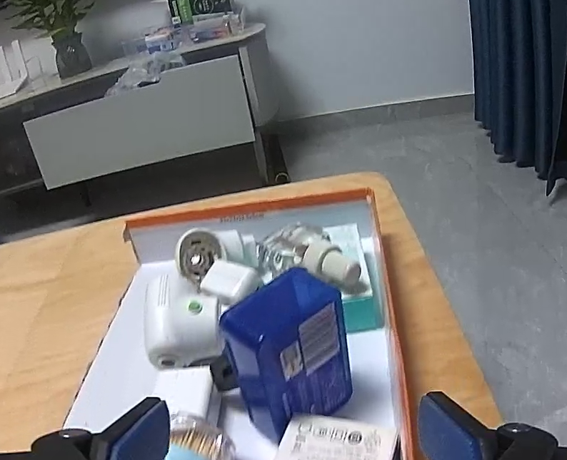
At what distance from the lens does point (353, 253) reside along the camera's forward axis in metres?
0.393

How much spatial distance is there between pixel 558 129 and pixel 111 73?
114.9 centimetres

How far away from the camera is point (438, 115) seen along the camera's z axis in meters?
1.848

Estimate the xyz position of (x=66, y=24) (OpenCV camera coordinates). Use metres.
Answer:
(-0.637, -0.617, 1.402)

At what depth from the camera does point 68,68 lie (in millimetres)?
1462

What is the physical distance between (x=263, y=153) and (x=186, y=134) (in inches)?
10.20

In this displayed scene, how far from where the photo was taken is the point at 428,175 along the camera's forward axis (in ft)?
4.805

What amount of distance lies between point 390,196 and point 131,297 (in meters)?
0.271

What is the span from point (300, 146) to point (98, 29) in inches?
31.57

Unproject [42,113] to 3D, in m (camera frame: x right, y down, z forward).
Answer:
(-0.683, -0.342, 1.388)

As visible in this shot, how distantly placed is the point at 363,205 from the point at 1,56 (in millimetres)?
1631

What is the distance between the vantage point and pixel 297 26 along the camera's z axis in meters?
1.683

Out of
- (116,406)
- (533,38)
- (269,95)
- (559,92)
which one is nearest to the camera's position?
(116,406)

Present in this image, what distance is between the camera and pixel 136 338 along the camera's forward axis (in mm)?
401

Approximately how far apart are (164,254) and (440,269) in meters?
0.720

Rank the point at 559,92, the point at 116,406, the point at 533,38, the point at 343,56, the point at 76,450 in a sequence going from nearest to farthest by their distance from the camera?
the point at 76,450 < the point at 116,406 < the point at 559,92 < the point at 533,38 < the point at 343,56

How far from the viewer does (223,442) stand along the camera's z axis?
0.823 ft

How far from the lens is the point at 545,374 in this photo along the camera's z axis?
2.493 ft

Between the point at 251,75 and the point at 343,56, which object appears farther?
the point at 343,56

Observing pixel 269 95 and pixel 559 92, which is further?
pixel 269 95

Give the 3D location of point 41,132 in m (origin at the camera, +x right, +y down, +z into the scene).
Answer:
(-0.645, -0.271, 1.309)

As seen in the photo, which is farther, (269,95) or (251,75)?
(269,95)

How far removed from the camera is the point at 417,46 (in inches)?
67.70
